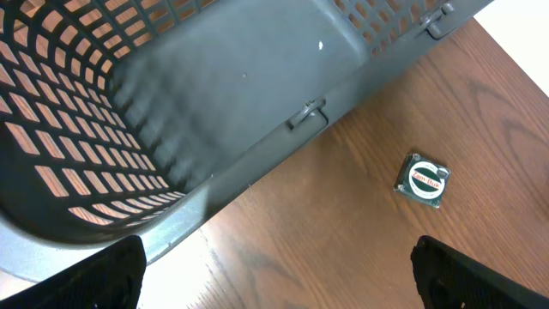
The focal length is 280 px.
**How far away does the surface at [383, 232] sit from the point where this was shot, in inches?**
17 in

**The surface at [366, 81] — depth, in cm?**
16 cm

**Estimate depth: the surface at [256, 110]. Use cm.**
42 cm

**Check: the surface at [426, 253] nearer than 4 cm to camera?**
no

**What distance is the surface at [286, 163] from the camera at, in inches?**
17 in

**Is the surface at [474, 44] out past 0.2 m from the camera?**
yes

